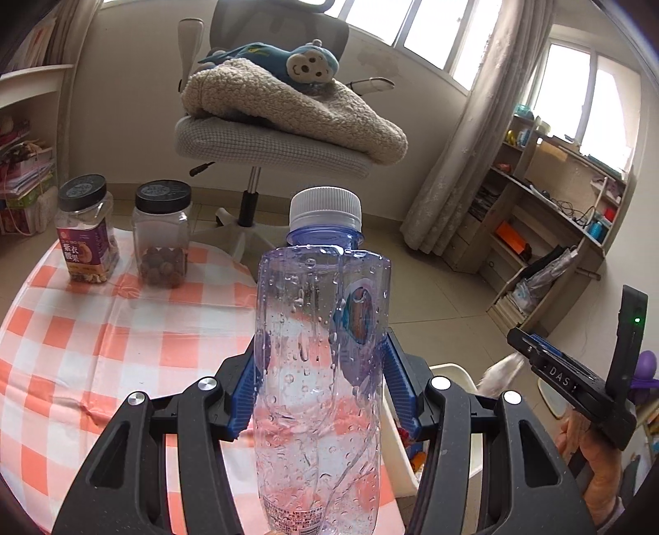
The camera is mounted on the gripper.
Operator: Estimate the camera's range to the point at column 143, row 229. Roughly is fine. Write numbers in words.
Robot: two hundred ninety-nine millimetres
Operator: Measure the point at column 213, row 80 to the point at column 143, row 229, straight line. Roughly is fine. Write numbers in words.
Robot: two hundred ninety millimetres
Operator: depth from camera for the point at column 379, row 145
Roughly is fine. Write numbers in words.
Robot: five hundred forty-four millimetres
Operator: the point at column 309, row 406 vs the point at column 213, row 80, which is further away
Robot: the point at column 213, row 80
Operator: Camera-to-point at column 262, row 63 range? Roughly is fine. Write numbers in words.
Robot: four hundred twelve millimetres
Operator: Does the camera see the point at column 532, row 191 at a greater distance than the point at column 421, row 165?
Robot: no
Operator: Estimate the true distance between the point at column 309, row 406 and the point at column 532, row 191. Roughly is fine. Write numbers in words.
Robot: one thousand four hundred thirty millimetres
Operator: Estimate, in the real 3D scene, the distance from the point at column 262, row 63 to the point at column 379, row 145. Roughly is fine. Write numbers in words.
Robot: three hundred forty-one millimetres
